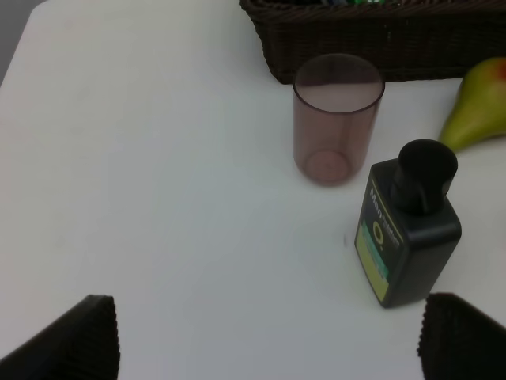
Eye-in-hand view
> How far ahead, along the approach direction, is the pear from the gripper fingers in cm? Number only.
29.2
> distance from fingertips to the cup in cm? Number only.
23.4
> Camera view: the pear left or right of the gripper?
right
